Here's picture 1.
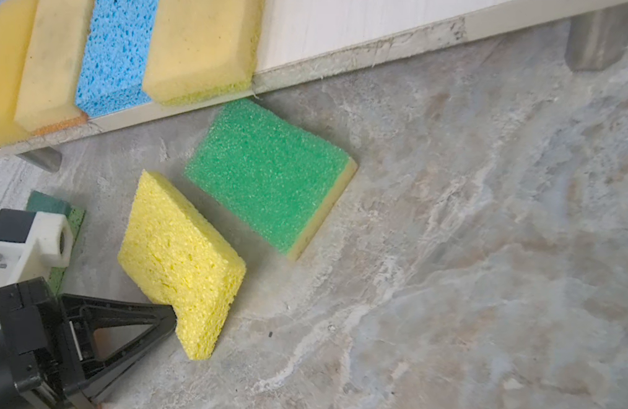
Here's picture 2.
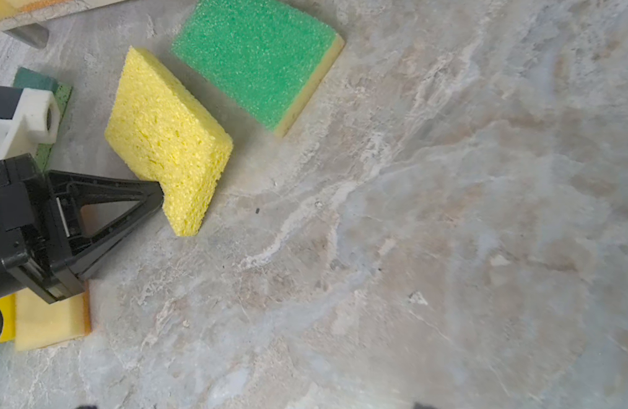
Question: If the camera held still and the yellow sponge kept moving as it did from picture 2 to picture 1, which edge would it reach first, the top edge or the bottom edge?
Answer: The bottom edge.

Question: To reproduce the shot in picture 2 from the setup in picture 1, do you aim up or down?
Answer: Down.

